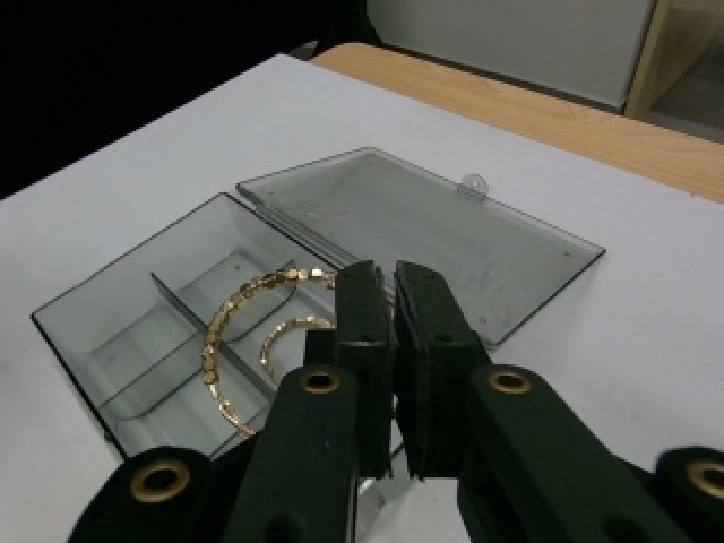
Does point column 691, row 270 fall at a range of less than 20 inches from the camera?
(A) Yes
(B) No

A

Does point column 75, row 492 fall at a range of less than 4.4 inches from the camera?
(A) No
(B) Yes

A

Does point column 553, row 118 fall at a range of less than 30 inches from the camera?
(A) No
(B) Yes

B

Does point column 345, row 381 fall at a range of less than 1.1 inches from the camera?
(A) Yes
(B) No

B

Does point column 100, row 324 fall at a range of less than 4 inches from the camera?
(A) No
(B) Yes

A

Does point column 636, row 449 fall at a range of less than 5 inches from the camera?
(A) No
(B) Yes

A

